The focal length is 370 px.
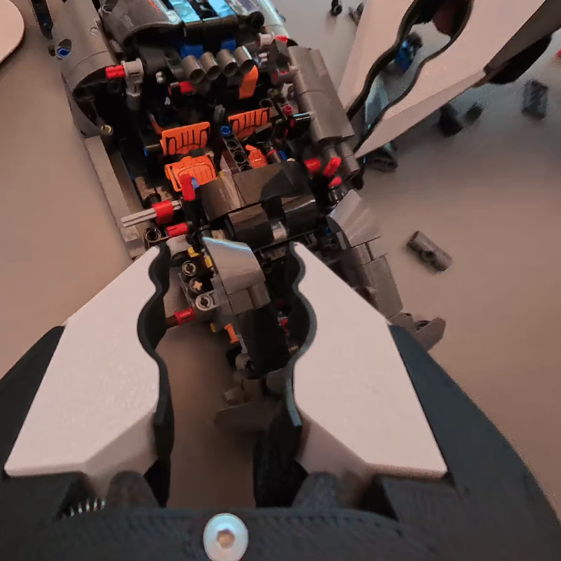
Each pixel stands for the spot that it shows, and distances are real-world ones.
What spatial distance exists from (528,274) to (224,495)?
8.49 inches

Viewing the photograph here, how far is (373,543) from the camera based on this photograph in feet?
0.166

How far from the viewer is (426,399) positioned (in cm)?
7.8

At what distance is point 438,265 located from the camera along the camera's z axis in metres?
0.221

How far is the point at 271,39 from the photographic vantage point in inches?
6.85

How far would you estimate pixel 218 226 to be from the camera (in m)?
0.149

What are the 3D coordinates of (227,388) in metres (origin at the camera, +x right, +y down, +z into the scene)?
(-0.026, 0.049, 0.166)

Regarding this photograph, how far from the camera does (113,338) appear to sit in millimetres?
83

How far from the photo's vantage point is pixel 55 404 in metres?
0.066

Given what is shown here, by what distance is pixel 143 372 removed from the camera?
0.247 ft

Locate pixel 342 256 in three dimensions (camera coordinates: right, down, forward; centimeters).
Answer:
(2.4, -1.0, 15.9)

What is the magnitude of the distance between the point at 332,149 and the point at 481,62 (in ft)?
0.244

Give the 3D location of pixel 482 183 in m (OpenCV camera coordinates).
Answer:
(0.127, -0.063, 0.262)

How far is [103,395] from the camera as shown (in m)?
0.069

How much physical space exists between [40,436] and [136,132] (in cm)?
14.3
